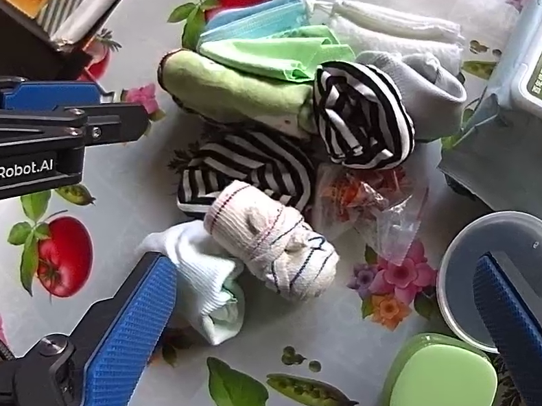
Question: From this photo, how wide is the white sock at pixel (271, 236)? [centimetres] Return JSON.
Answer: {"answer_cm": 4.3}

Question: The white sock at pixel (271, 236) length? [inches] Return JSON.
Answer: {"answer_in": 3.1}

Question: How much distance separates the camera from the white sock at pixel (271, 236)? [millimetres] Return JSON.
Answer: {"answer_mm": 225}

